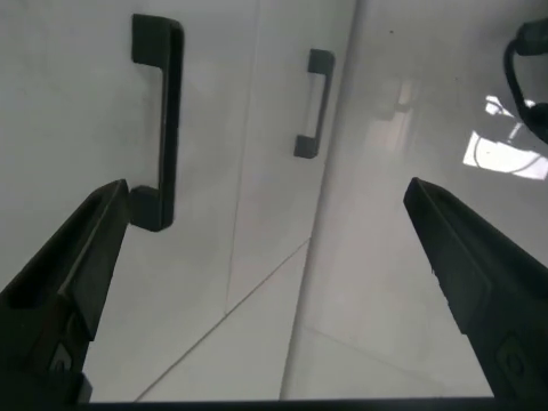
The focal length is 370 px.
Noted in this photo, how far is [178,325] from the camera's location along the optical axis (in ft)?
0.83

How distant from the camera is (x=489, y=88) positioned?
1.471 feet

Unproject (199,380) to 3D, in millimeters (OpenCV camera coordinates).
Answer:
(-65, 150, 307)

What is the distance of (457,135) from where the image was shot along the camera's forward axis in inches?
18.67

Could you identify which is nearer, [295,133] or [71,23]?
[71,23]

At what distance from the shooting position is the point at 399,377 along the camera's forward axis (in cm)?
59.1

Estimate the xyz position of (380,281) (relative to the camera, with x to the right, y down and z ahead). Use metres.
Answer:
(0.156, 0.113, 0.565)

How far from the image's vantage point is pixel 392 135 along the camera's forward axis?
50.8cm

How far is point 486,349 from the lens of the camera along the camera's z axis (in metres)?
0.09

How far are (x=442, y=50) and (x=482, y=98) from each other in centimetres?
7.4

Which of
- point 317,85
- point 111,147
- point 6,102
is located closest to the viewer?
point 6,102

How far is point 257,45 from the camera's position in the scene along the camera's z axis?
0.24 meters

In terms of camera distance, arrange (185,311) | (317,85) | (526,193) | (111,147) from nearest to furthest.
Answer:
1. (111,147)
2. (185,311)
3. (317,85)
4. (526,193)

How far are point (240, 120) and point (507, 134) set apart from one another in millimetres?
357

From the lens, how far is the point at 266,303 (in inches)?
15.44

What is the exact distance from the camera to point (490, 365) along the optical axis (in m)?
0.09

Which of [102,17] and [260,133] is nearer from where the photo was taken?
[102,17]

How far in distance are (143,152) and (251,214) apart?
13.5 cm

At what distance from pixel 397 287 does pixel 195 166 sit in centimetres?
42.8

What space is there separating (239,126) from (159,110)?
0.254 feet

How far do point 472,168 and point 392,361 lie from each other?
317 millimetres

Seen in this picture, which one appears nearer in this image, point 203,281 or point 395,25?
point 203,281

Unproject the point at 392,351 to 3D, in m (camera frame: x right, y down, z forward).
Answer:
(0.180, 0.226, 0.584)
